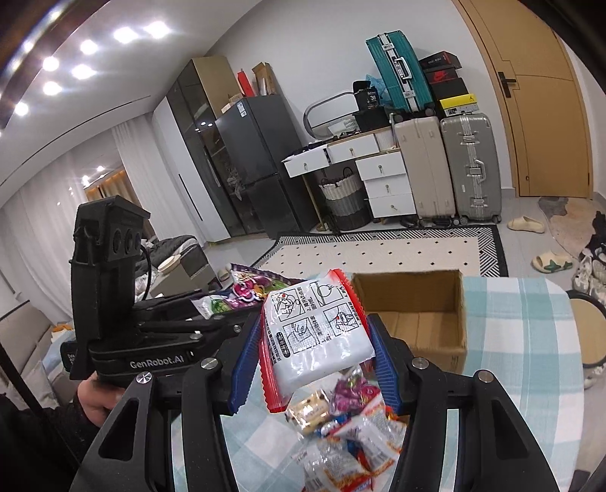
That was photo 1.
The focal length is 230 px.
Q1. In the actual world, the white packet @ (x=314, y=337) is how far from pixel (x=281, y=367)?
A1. Looks like 0.021 metres.

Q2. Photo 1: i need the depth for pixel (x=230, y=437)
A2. 0.304 metres, roughly.

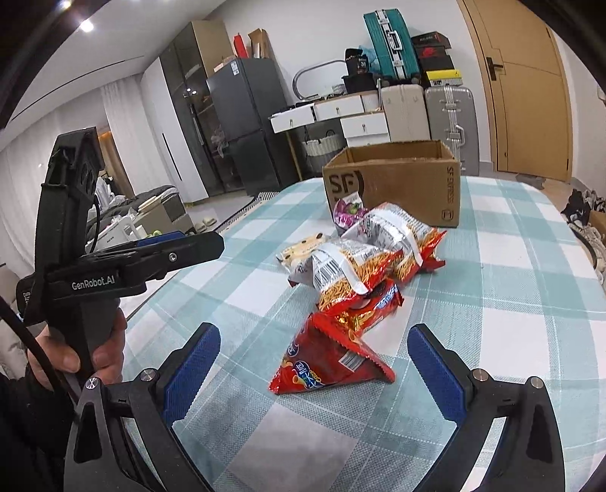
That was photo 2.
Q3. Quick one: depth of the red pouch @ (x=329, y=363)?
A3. That's 0.146 metres.

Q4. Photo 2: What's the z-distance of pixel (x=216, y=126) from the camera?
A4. About 2.225 metres from the camera.

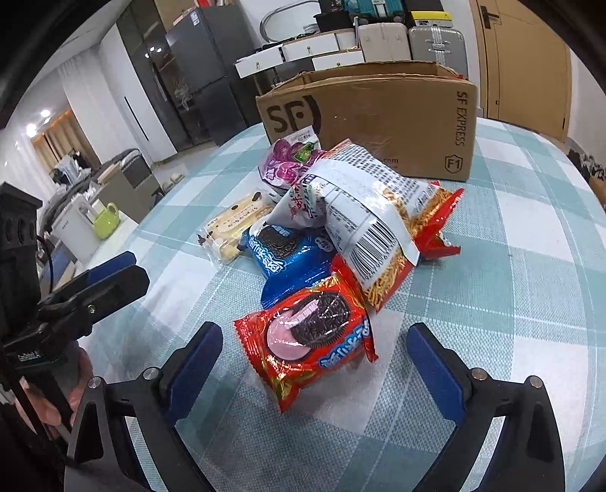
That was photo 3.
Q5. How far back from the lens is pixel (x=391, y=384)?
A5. Roughly 0.103 metres.

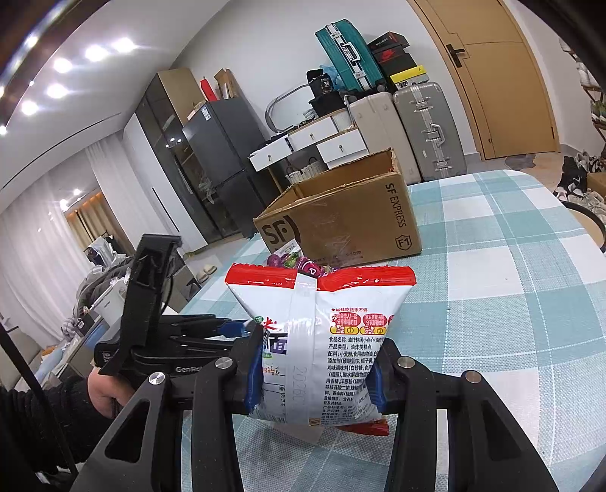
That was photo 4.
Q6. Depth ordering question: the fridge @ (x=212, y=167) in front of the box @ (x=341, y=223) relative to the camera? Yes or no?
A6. No.

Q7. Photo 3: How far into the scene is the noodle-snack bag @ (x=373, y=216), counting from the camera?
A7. The camera is 0.097 metres from the noodle-snack bag @ (x=373, y=216).

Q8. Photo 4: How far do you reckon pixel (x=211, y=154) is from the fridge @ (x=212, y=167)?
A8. Close to 0.147 metres.

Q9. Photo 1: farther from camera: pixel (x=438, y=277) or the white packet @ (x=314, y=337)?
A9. Pixel (x=438, y=277) is the farther one.

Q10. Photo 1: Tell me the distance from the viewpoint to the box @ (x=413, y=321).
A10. Approximately 0.398 metres.

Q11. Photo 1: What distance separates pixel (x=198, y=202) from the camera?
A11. The camera is 3.167 metres from pixel (x=198, y=202).

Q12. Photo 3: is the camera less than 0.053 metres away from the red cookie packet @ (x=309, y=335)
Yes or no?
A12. No.

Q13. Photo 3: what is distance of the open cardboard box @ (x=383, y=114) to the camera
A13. It's about 0.161 metres away.

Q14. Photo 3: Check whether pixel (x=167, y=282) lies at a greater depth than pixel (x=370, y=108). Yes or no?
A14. Yes.

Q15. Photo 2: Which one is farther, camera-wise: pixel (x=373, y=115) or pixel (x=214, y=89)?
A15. Probably pixel (x=214, y=89).

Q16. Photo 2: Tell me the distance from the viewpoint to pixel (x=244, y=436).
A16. Roughly 0.143 metres.

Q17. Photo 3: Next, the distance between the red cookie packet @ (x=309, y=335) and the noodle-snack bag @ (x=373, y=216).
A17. About 0.061 metres apart.

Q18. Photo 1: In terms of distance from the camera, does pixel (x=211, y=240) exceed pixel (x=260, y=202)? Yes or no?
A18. Yes.

